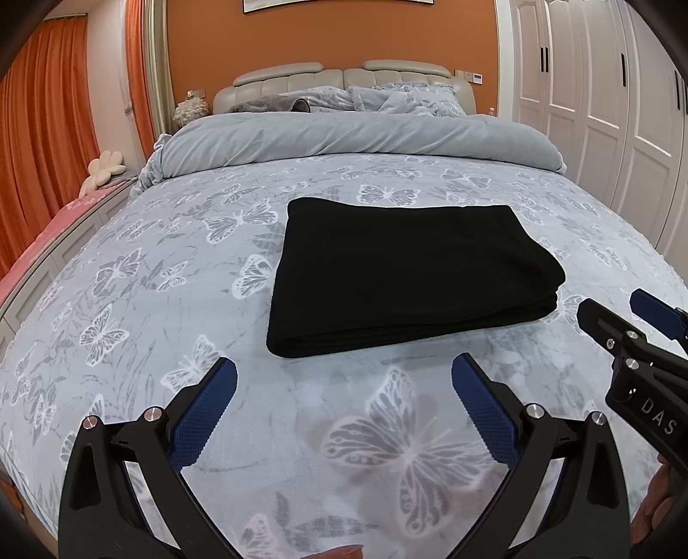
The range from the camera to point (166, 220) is 51.7 cm.
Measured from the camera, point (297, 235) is 30.8 cm away.
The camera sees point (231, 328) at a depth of 26.2 cm.
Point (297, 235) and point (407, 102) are 115.5 cm apart.
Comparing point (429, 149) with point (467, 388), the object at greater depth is point (429, 149).
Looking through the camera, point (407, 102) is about 104.9 cm away.
